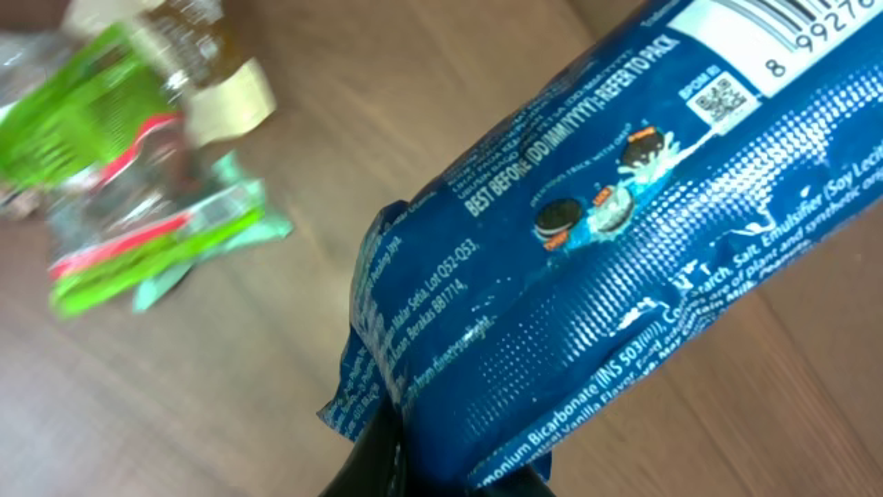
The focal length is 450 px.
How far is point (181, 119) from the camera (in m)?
0.364
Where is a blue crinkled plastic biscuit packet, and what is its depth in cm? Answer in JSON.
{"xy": [593, 249], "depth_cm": 6.5}
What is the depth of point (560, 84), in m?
0.076
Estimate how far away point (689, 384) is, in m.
0.502
